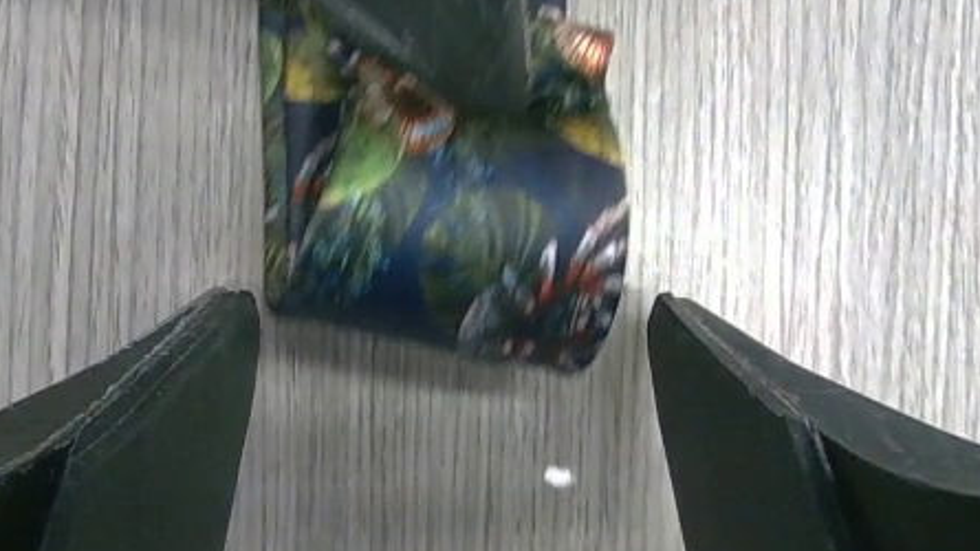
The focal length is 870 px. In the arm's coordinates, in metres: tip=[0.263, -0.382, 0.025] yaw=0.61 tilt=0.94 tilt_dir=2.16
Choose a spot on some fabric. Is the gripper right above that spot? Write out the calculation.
Fabric: pixel (434, 225)
Going straight down, the gripper lands at: (453, 315)
Error right in the picture ≈ -0.003 m
Error up in the picture ≈ 0.014 m
Picture right, in the arm's axes = (cos(yaw), sin(yaw)) = (cos(0.61), sin(0.61)) = (0.820, 0.573)
Picture up, in the arm's axes = (-sin(yaw), cos(yaw)) = (-0.573, 0.820)
Move = error right * picture right + error up * picture up = -0.003 * (0.820, 0.573) + 0.014 * (-0.573, 0.820) = (-0.010, 0.010) m
Goal = tip + move = (0.263, -0.382) + (-0.010, 0.010) = (0.253, -0.372) m
Length of the move = sqrt((-0.010)^2 + 0.010^2) = 0.014 m
Lined up (within 0.02 m)? 0.014 < 0.02, so yes
